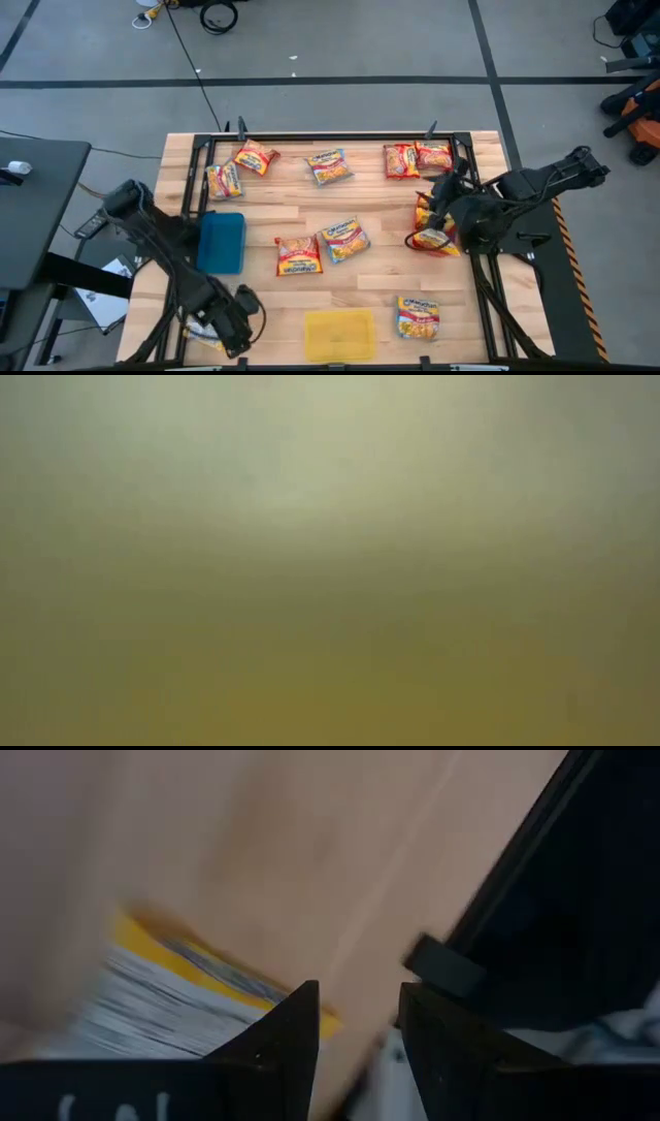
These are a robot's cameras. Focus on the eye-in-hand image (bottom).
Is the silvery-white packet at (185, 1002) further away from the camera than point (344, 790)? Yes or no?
yes

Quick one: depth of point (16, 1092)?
3.4 cm

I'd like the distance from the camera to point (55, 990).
17.4 cm

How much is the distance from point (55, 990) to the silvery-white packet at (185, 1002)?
6.5 cm

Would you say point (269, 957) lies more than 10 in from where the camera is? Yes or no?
no

